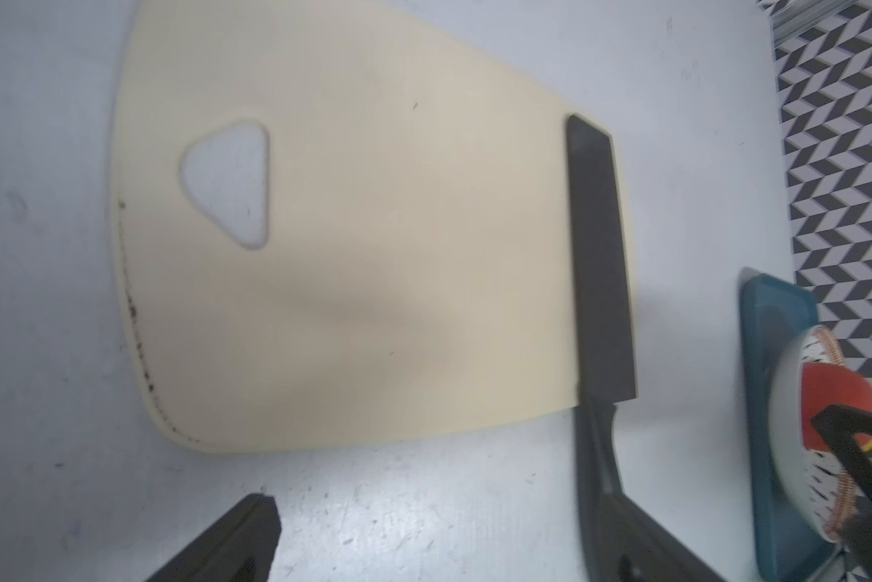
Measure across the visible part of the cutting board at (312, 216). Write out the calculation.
True size ~ 25.2 cm
Endpoints: (111, 217), (568, 216)
Size in pixels = sqrt((568 - 111)**2 + (217 - 216)**2) = 457 px
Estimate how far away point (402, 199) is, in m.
0.18
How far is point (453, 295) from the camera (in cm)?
18.5
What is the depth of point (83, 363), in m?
0.11
